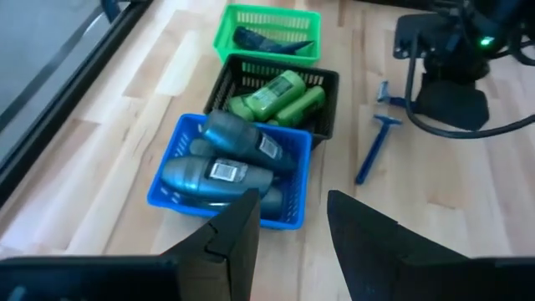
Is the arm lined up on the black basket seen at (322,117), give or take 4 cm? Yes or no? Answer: No.
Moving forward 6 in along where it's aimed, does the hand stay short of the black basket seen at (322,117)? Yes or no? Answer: Yes.
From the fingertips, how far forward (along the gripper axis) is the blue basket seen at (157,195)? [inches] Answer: About 5.6 in.
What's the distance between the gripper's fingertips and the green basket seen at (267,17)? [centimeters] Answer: About 40.9 cm.
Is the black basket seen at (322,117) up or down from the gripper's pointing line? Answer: Down.
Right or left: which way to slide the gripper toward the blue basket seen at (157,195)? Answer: Left.
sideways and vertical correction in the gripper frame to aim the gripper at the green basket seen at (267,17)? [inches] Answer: 0.6 in left, 4.5 in up.
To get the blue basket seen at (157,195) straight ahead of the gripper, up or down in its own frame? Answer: Down.
